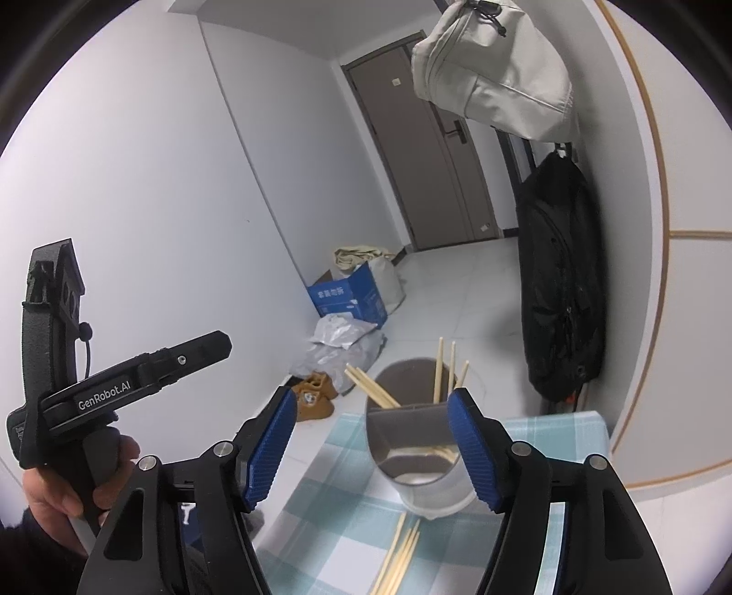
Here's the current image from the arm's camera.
**Question:** Between the point at (572, 199) and the holder located at (419, 462), how far is it in inches?
**Answer:** 16.2 in

**Question:** how far is it the point at (344, 457) to the loose chopsticks located at (400, 559)
Give it in inches.
**Answer:** 8.1 in

**Question:** I'd like the distance from the camera to the loose chopsticks located at (400, 559). Give it in inches.
**Answer:** 9.5 in

**Question:** Let me know the depth of the point at (178, 374). Give it in inches.
**Answer:** 4.9 in

**Question:** distance the point at (247, 369) and the point at (287, 517)
Give it in inches.
**Answer:** 37.5 in

**Question:** which one is more distant the point at (528, 408) or the holder located at (419, 462)
**Answer:** the point at (528, 408)

**Question:** depth from camera for the point at (344, 457)
Give it in inches.
**Answer:** 16.6 in

**Question:** What depth would a depth sensor at the camera report for the point at (247, 369) in inches?
**Answer:** 46.2 in

